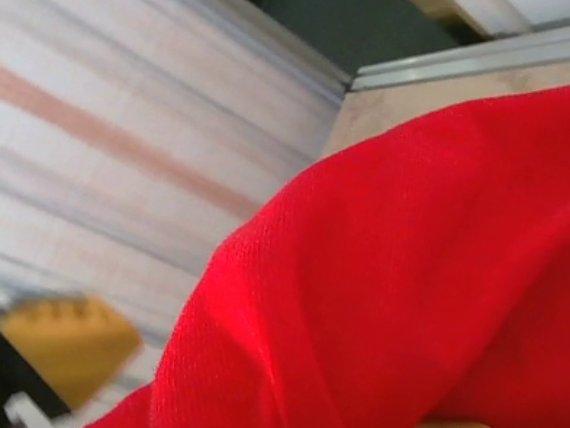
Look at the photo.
farther from camera: point <57, 356> or point <270, 83>?
point <270, 83>
farther from camera: point <553, 398> or point <263, 63>?
point <263, 63>
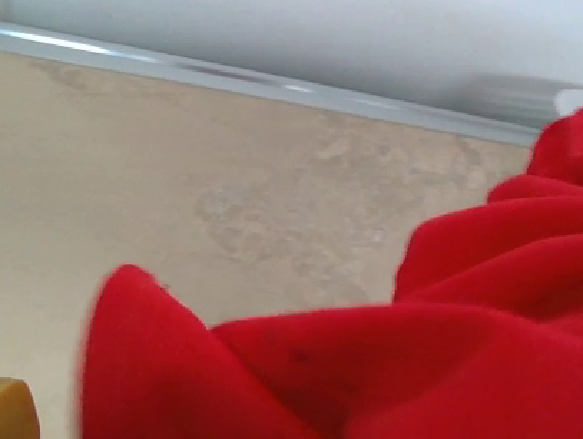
farther from camera: point <278, 13> or point <3, 258>?
point <278, 13>
farther from camera: point <388, 297> or point <569, 35>?
point <569, 35>
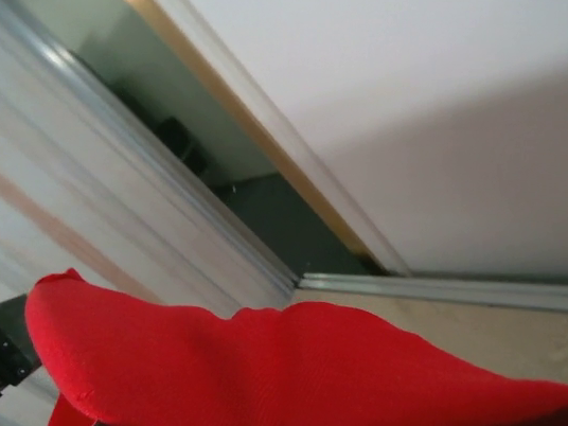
farther from camera: point <493, 15> or point <187, 226>?
point <187, 226>
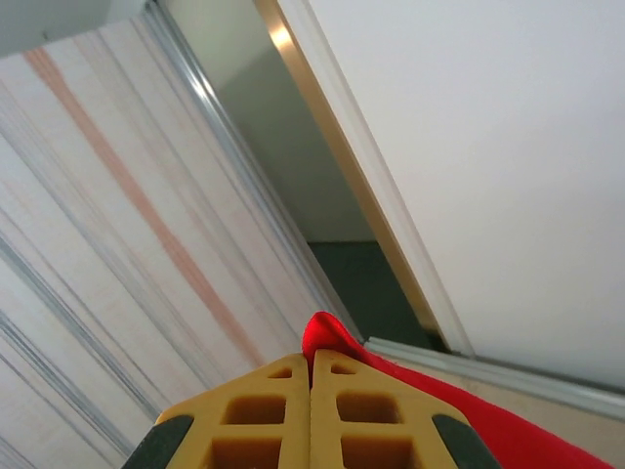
farther from camera: point <134, 243> or point <402, 65>?
point <134, 243>
